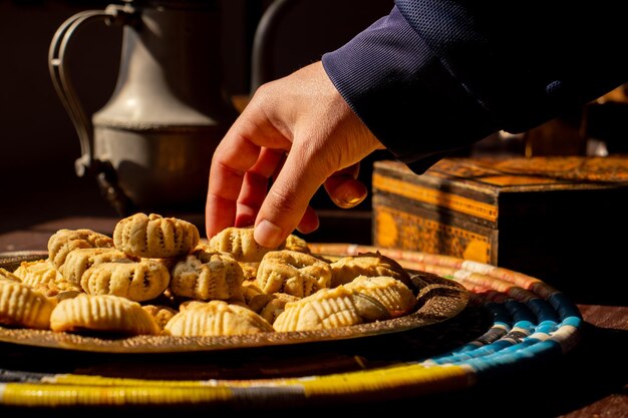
Query: Jaw opening for the pitcher handle in cm? Roughly is fine. Don't use digits.
Result: two centimetres
Query: What does the pitcher handle measure lengthwise in cm? Roughly is fine. Don't use digits.
Result: seventeen centimetres
Query: Where along the depth axis is the pitcher handle, counting from the camera in cm? Roughly is fine. Don't use digits.
Result: one hundred forty-six centimetres
Query: Before I go further, how long is the jacket cuff in cm? Roughly is fine. Don't use digits.
Result: ten centimetres
Query: Could you tell me how far apart the pitcher handle at 66,81 and the jacket cuff at 406,94 really are in cm? Roughly is fine. Don't use digits.
Result: sixty-five centimetres
Query: How far away from the viewer does the semolina cookie at 330,311 sit in cm? Roughly is fine. Don't use digits.
Result: eighty-two centimetres
